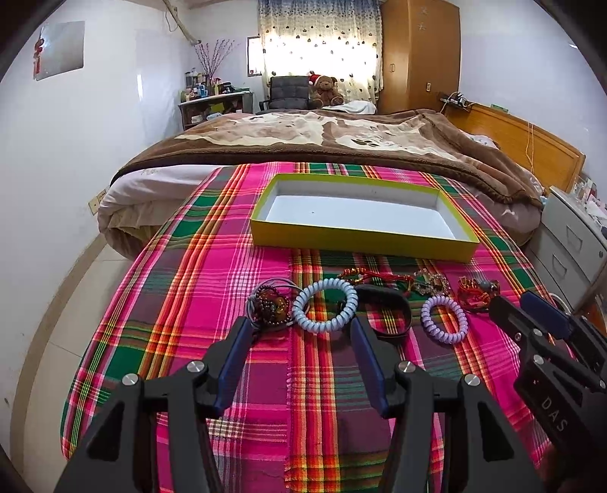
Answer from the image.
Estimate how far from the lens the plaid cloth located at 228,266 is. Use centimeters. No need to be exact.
24 cm
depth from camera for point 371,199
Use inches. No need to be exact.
14 in
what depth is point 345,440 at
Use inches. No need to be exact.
5 in
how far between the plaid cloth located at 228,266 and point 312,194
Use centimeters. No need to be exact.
19 cm
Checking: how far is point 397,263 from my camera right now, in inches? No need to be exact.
10 in
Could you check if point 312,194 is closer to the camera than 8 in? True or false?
False
